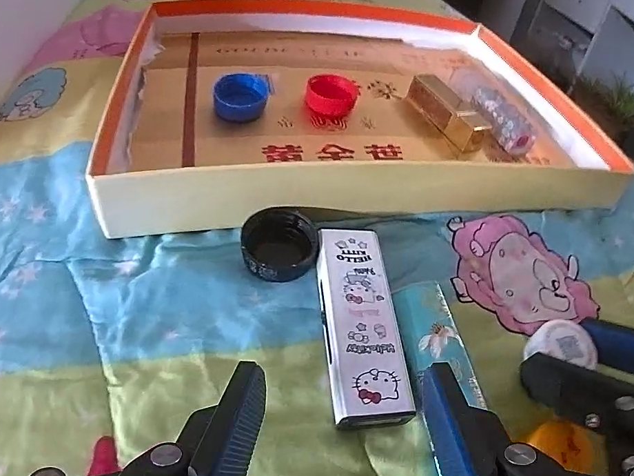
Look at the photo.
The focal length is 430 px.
Suppose the white QR-code cap at (563, 339) is moved to where the red bottle cap at (329, 96) now sits. Which way does it go in the image, right or left?
1) right 2) left
=> 2
If a printed copy of the photo were rotated by 180 degrees twice, where would the white QR-code cap at (563, 339) be, left or right?
1) left 2) right
=> 2
In standard image coordinates, where y grows downward, which of the blue cap at (238, 93) or the white QR-code cap at (563, 339) has the larger y value?
1) the white QR-code cap 2) the blue cap
=> 1
